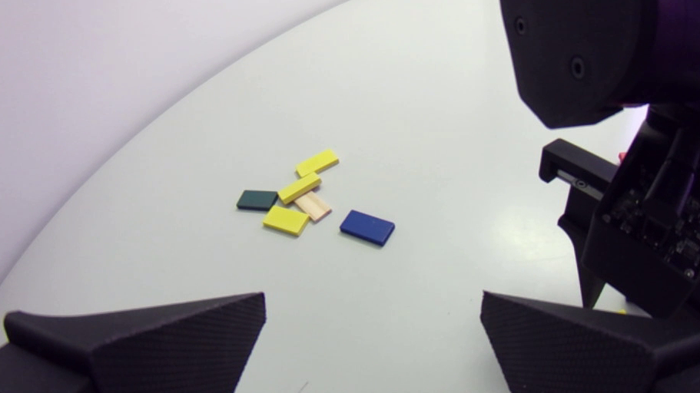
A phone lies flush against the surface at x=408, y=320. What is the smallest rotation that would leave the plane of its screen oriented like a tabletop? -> 0 degrees
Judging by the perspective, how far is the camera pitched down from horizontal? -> 46 degrees
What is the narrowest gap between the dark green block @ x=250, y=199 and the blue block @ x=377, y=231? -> 0.08 m
